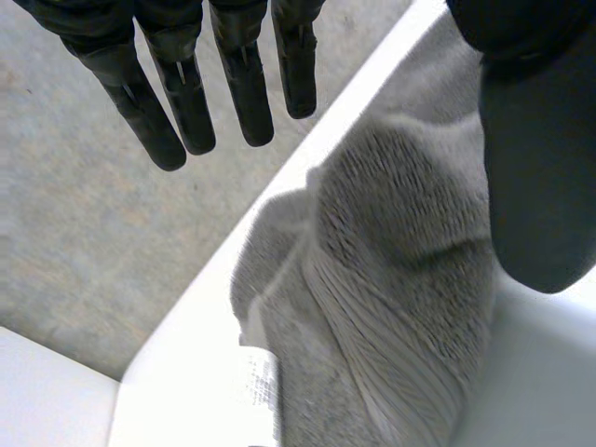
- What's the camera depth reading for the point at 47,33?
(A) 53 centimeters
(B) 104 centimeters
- (A)
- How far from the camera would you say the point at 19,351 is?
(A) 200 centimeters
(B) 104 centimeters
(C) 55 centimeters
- (C)
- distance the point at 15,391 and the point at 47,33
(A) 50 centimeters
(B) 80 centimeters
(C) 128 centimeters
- (A)
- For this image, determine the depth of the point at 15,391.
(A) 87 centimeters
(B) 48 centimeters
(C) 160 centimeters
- (B)
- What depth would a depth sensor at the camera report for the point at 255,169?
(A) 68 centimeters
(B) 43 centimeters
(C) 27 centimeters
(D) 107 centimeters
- (A)
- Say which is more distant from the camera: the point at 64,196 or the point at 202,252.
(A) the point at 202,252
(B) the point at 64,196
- (A)
